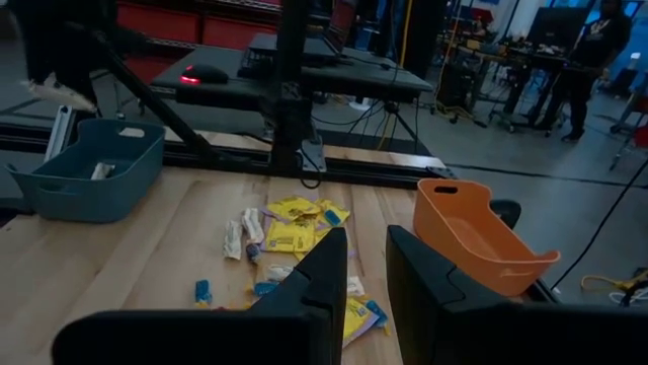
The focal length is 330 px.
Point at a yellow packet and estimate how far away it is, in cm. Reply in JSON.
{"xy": [291, 207], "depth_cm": 54.1}
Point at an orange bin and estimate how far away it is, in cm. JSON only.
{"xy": [476, 224], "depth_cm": 57.9}
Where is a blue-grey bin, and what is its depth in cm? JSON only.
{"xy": [66, 197], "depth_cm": 41.8}
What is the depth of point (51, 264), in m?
0.386
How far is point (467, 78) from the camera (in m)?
4.572
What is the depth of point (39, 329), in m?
0.319
